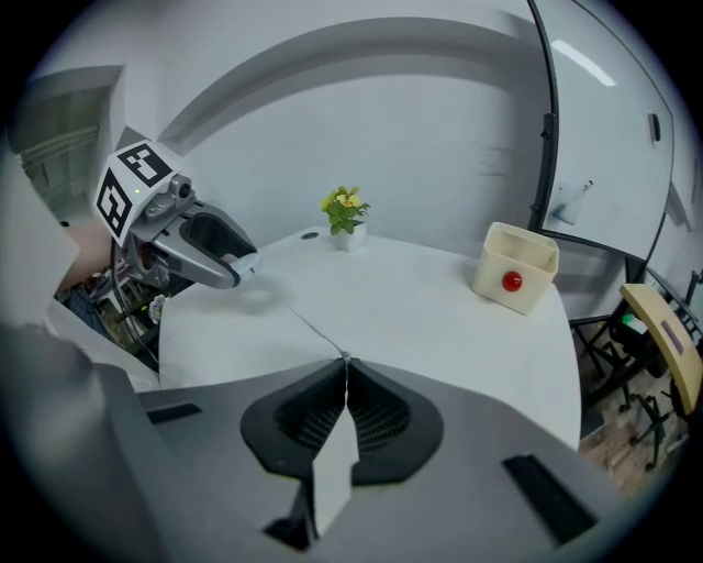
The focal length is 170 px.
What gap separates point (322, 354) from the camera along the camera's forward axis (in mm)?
205

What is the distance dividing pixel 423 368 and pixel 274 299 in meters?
0.282

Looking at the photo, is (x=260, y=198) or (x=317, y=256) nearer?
(x=317, y=256)

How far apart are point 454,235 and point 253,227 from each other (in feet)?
3.496

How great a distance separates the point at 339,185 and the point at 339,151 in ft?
0.465

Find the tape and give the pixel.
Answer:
[335,471]

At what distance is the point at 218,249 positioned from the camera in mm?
193

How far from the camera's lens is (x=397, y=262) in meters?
0.372

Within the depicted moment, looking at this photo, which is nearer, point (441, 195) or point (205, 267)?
point (205, 267)

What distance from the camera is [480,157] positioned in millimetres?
477

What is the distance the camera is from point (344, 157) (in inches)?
23.18

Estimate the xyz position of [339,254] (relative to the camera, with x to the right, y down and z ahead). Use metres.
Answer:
(-0.036, -0.065, 0.434)

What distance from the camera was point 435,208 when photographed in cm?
64.4

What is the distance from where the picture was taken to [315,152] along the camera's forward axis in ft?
1.930

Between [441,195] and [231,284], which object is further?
[441,195]

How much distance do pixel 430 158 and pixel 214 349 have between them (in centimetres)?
85.0

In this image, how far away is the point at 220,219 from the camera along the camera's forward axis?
17.7 centimetres

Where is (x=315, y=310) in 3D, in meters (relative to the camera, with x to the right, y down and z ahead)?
(-0.064, 0.053, 0.274)
